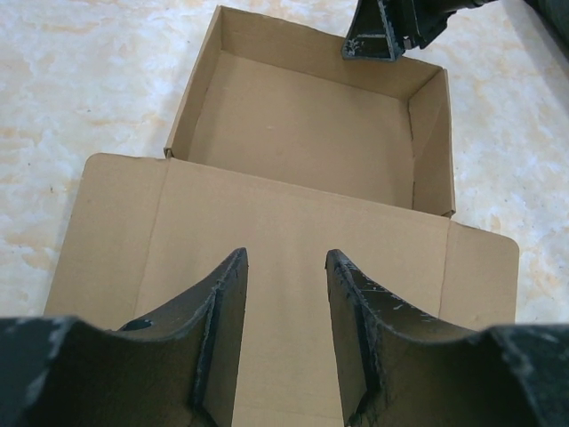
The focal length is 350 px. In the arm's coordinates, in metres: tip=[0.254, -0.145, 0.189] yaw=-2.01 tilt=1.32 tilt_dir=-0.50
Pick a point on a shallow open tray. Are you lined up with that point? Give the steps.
Shallow open tray: pixel (311, 134)
Where the gripper would land if it went straight down: (258, 313)
Error right in the picture: about 0.055 m
Error up in the picture: about 0.204 m
Picture right, in the arm's axes = (cos(yaw), sin(yaw)) = (cos(-2.01), sin(-2.01)) = (-0.425, -0.905)
Picture up, in the arm's axes = (-sin(yaw), cos(yaw)) = (0.905, -0.425)
Move = error right * picture right + error up * picture up = 0.055 * (-0.425, -0.905) + 0.204 * (0.905, -0.425) = (0.161, -0.136) m
Target = tip + move = (0.254, -0.145) + (0.161, -0.136) = (0.415, -0.281) m
Distance to move = sqrt(0.161^2 + (-0.136)^2) = 0.211 m
Lined up (within 0.02 m)? 0.211 >= 0.02, so no
